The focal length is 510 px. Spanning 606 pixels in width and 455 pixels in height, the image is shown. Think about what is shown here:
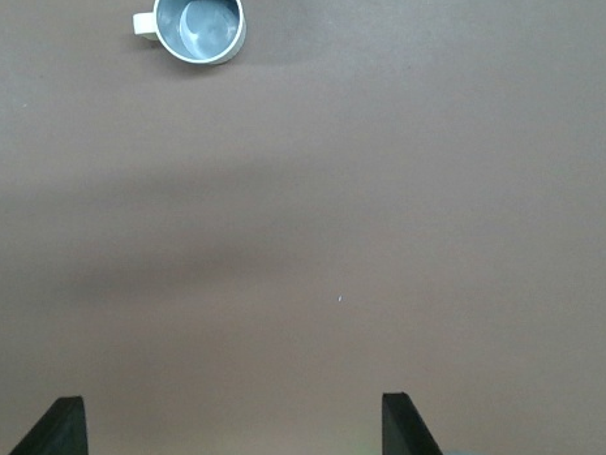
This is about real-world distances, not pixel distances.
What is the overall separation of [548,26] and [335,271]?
1.181ft

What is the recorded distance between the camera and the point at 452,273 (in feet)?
2.076

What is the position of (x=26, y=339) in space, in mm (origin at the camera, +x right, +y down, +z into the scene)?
(-367, 149, 647)

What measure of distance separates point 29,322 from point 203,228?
27.1cm

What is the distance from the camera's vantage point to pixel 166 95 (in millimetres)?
566

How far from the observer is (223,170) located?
0.591 m

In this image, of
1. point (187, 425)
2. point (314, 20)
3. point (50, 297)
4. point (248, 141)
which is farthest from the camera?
point (187, 425)

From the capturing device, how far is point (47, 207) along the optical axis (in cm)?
59.8

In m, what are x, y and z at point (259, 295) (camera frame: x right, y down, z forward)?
(-0.055, 0.085, 0.635)

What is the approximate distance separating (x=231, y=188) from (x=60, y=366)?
1.120ft

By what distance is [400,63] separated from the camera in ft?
1.845

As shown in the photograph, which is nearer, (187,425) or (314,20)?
(314,20)

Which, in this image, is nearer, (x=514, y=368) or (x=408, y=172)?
(x=408, y=172)

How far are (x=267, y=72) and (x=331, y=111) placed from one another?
0.084 m

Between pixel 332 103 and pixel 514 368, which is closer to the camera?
pixel 332 103

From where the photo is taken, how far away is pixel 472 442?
0.702 metres

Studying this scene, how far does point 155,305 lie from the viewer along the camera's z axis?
0.636 metres

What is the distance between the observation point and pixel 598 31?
1.829 feet

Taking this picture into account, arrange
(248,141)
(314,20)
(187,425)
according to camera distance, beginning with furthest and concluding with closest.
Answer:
(187,425), (248,141), (314,20)

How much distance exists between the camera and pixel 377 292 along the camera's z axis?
638mm

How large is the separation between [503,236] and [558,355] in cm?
18.1

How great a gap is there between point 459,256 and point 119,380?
47.0cm

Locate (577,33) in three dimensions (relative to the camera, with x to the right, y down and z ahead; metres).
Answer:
(0.296, -0.210, 0.557)
